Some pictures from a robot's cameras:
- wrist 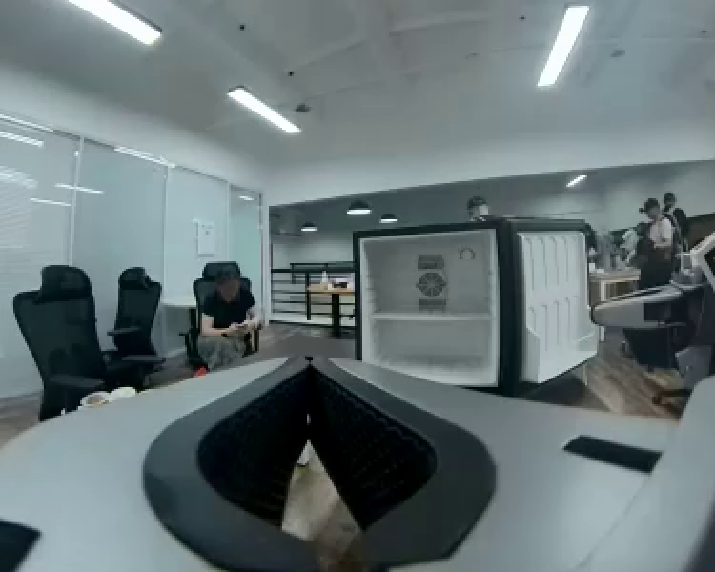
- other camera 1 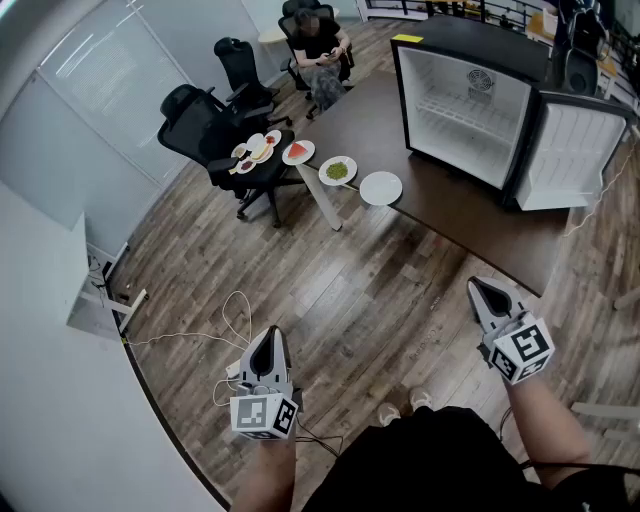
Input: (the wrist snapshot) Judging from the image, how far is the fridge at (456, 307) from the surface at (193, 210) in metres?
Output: roughly 3.47m
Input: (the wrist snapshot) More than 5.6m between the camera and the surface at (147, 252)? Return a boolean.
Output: false
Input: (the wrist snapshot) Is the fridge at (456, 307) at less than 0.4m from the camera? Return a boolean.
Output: false
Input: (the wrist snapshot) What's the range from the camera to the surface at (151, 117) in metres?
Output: roughly 2.43m
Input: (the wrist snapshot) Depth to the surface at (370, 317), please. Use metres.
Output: roughly 0.92m
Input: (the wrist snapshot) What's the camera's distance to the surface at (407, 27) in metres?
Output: roughly 2.46m
